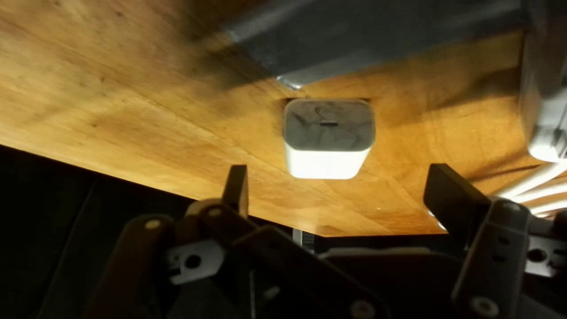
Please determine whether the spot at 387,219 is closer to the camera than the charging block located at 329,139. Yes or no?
No.
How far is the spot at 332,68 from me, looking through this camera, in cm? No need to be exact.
Somewhere near 13 centimeters.
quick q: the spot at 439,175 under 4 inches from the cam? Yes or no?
No.
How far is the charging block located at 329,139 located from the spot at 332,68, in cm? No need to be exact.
Around 3 centimeters.
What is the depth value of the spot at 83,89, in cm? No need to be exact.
I'd say 16 centimeters.
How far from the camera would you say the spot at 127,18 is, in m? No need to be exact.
The camera is 0.11 meters from the spot at 127,18.
